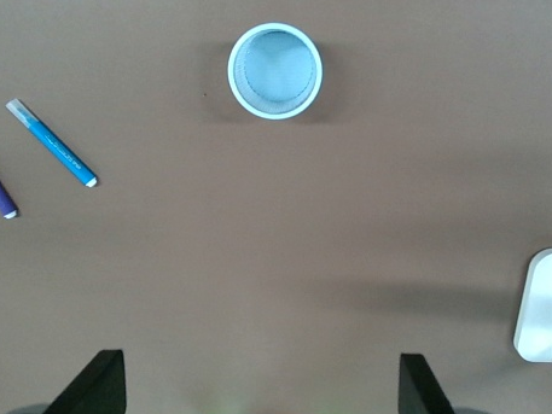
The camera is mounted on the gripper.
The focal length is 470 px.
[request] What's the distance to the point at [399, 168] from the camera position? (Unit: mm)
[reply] 565 mm
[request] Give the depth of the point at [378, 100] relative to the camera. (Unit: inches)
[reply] 21.2 in
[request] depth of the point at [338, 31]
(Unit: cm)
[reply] 51.6 cm
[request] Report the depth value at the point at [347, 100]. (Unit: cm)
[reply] 54.1 cm
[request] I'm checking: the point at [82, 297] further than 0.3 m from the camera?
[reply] yes
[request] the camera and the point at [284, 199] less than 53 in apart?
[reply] yes
